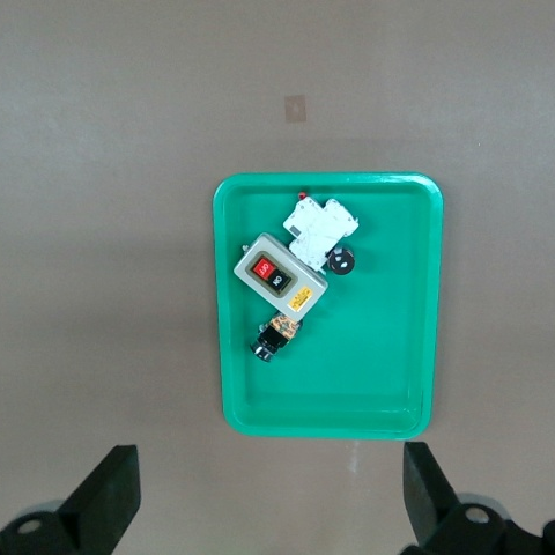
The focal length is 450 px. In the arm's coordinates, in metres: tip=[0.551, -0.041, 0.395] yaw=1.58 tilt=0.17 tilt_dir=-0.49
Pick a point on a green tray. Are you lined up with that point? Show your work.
Green tray: pixel (353, 376)
Going straight down, the gripper lands at: (318, 262)
Offset right in the image ≈ 0.043 m
Offset up in the image ≈ -0.156 m
Image right, in the arm's axes = (cos(yaw), sin(yaw)) = (cos(1.58), sin(1.58)) = (-0.009, 1.000)
Image up, in the arm's axes = (-sin(yaw), cos(yaw)) = (-1.000, -0.009)
Move = offset right × image right + offset up × image up = 0.043 × (-0.009, 1.000) + (-0.156) × (-1.000, -0.009) = (0.156, 0.044) m
Goal = tip + move = (0.551, -0.041) + (0.156, 0.044) = (0.707, 0.003) m
Distance to move = √(0.156² + 0.044²) = 0.162 m
Lined up (within 0.02 m)? 0.162 ≥ 0.02, so no
